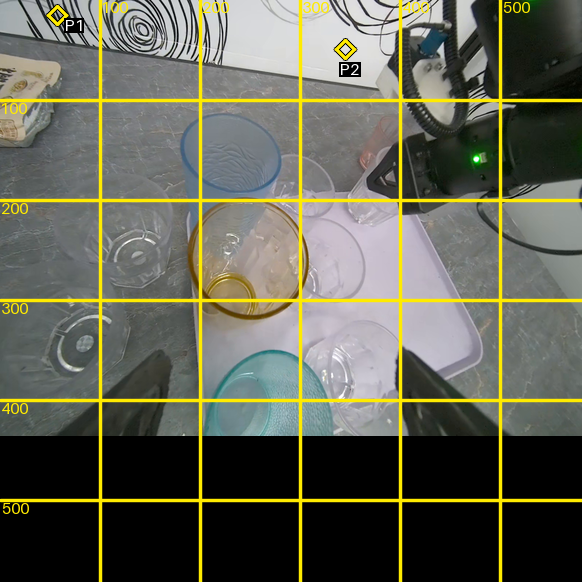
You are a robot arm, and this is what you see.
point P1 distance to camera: 38.9 centimeters
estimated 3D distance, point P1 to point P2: 54.7 centimeters
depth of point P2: 58.0 centimeters
